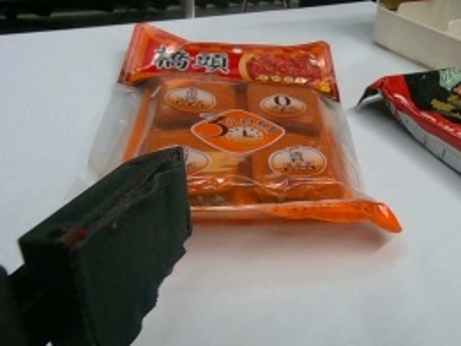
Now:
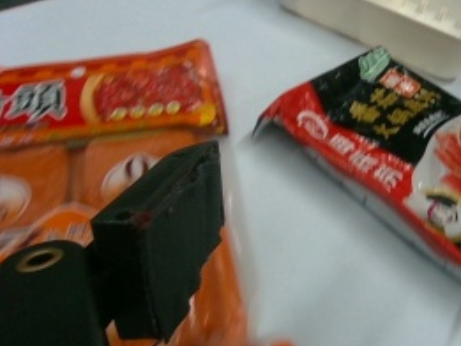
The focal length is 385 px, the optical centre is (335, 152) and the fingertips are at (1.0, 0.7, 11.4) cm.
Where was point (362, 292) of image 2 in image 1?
[441, 207]
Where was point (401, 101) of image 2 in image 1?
out of view
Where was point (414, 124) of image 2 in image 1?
out of view
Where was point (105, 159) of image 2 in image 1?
[260, 93]
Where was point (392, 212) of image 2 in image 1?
out of view
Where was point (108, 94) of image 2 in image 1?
[257, 65]
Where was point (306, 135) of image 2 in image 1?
[401, 105]
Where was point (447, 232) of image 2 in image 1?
out of view
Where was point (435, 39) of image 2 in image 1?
out of view
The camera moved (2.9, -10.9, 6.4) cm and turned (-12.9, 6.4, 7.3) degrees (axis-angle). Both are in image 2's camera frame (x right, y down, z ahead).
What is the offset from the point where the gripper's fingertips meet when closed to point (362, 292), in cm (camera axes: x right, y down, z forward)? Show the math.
In image 1: (441, 207)
Lens distortion: small
With the camera's turn undone = (441, 207) rotated by (12.9, -6.4, -7.3) degrees = (396, 109)
Disparity in y = 109 - 292 = -183 px
Pixels from centre = 109 - 152 = -43 px
Depth = (focal length * move down - pixels from centre * move ahead) / disparity = (385 * (-10.9) - (-43) * 6.4) / (-183) = (-4196.5 - (-275.2)) / (-183) = -3921.3 / (-183) = 21.4 cm
Right of the camera = (x - centre x) * depth / focal length = (362 - 335) * 21.4 / 385 = 1.5 cm
Down from the camera = (y - centre y) * depth / focal length = (292 - 152) * 21.4 / 385 = 7.8 cm
From the fingertips = (right, down, depth) - fingertips = (1.5, 7.8, 21.4) - (1.0, 0.7, 11.4) = (0.5, 7.1, 10.0) cm
Is that point where the fingertips would close? no
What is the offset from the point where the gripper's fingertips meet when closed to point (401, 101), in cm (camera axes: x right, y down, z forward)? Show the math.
In image 1: out of view, so can't triangulate
Depth: about 31.0 cm
Right of the camera = (x - centre x) * depth / focal length = (401 - 335) * 31.0 / 385 = 5.3 cm
Down from the camera = (y - centre y) * depth / focal length = (101 - 152) * 31.0 / 385 = -4.1 cm
From the fingertips = (right, down, depth) - fingertips = (5.3, -4.1, 31.0) - (1.0, 0.7, 11.4) = (4.3, -4.8, 19.6) cm
Is that point where the fingertips would close? no
